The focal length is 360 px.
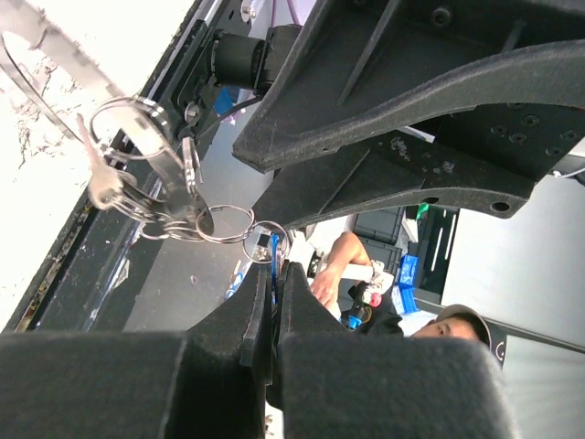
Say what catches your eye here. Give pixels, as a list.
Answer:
- band (169, 169)

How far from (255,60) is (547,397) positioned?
10.049ft

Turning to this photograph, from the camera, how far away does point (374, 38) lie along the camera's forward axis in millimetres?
114

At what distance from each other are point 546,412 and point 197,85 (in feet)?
10.188

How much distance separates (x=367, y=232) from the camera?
2.477m

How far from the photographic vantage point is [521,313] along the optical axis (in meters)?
2.620

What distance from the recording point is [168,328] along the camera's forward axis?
0.546 metres

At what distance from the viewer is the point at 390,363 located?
33mm

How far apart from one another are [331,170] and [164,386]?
0.453ft

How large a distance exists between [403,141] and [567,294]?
3168mm

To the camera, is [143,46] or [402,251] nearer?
[143,46]

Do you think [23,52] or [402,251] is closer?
[23,52]

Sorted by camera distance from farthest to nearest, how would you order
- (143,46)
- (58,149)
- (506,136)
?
1. (143,46)
2. (58,149)
3. (506,136)

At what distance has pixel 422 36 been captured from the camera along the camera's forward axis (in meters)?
0.121

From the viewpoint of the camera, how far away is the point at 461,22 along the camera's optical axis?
0.116 m

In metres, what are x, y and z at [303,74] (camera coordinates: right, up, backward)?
(0.003, 0.051, -0.121)

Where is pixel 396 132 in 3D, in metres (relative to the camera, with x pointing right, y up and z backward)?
(0.047, 0.043, -0.167)

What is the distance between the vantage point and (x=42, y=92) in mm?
260
